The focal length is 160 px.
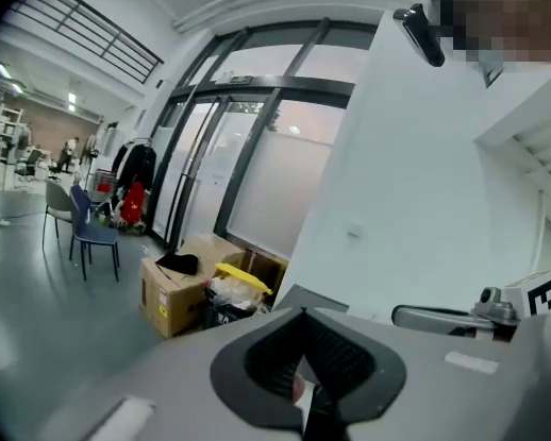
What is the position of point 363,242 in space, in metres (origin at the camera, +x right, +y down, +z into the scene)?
(0.614, 0.153, 1.014)

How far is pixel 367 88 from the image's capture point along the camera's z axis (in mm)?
1064

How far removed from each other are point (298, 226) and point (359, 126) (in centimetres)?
102.4

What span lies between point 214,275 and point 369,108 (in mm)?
1836

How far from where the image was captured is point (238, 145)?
6.059 ft

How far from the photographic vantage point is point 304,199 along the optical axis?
1.52m

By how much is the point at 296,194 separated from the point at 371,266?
94.5 centimetres

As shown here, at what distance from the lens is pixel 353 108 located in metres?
1.08

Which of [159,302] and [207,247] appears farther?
[207,247]

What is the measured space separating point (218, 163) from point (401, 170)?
1921mm

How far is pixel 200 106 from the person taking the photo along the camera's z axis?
224.4 cm

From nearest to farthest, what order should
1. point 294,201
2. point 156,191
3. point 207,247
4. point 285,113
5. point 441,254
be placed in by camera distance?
point 441,254
point 207,247
point 294,201
point 285,113
point 156,191

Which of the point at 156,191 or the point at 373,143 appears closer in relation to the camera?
the point at 373,143

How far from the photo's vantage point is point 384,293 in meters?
0.92

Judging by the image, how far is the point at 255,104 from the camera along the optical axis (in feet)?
6.04

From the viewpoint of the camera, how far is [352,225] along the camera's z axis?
105.1 cm

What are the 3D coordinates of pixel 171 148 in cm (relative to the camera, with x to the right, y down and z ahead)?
(-169.5, -116.9, 235.4)

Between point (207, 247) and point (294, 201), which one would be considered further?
point (294, 201)

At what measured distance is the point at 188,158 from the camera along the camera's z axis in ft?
6.88

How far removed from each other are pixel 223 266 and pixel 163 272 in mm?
484

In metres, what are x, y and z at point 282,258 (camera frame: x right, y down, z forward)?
(0.065, 0.385, 1.587)

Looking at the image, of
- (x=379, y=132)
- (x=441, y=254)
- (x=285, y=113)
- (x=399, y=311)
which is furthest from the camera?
(x=285, y=113)

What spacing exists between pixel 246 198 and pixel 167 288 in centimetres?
115.4
